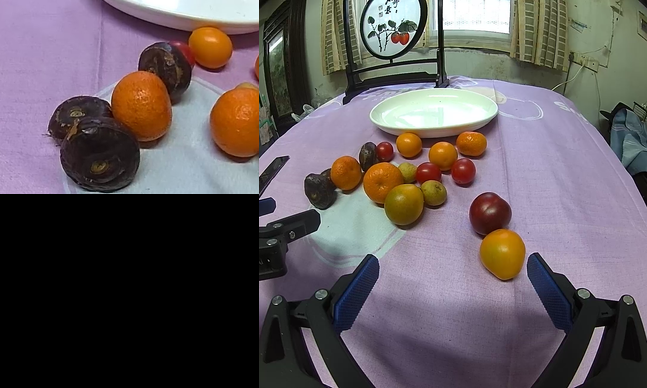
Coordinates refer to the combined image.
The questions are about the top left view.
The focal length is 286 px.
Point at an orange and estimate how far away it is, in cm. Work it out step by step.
Location: (141, 106)
Edges: (119, 80), (169, 129)
Size in pixels = sqrt((169 - 119)^2 + (129 - 80)^2) = 70 px
Actual size ≈ 4.2 cm
Depth = focal length * actual size / size in pixels = 286 * 4.2 / 70 = 17.2 cm
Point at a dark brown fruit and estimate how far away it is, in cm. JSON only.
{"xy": [100, 153], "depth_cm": 14.8}
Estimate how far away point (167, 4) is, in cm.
29.3
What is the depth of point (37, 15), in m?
0.28
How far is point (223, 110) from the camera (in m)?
0.17
